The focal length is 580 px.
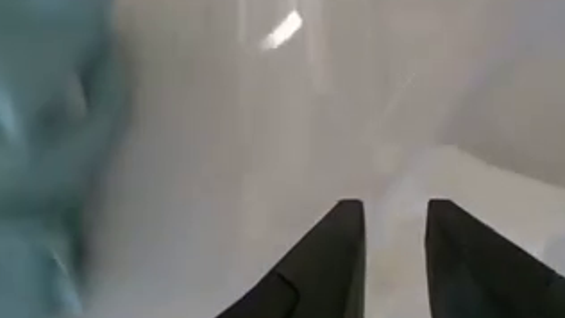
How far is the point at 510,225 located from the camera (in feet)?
0.869

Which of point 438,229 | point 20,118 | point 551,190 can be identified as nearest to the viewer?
point 438,229

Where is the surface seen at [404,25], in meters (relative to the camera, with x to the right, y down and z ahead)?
(0.062, -0.067, 0.284)

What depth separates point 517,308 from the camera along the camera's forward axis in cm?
6.4

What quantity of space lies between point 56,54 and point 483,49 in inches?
7.65

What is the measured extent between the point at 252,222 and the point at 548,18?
17.8 cm

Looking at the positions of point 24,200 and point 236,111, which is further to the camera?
point 236,111

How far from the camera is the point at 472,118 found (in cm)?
27.7

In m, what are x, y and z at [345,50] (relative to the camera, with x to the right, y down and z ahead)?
(0.032, -0.054, 0.284)

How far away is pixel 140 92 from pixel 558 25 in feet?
0.687

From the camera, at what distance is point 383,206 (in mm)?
276

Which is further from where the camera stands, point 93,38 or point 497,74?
point 497,74

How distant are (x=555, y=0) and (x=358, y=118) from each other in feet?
0.386

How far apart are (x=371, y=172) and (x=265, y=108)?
0.060m

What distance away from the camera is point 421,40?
283mm

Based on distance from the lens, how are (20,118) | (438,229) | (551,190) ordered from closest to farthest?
(438,229), (20,118), (551,190)

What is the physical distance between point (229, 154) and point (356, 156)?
6.1 cm

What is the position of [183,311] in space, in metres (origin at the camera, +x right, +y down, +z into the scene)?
(-0.044, 0.070, 0.276)

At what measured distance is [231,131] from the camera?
0.927 feet

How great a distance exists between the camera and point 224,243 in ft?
0.911

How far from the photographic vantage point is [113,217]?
0.280 m

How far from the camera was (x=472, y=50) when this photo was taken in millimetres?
281
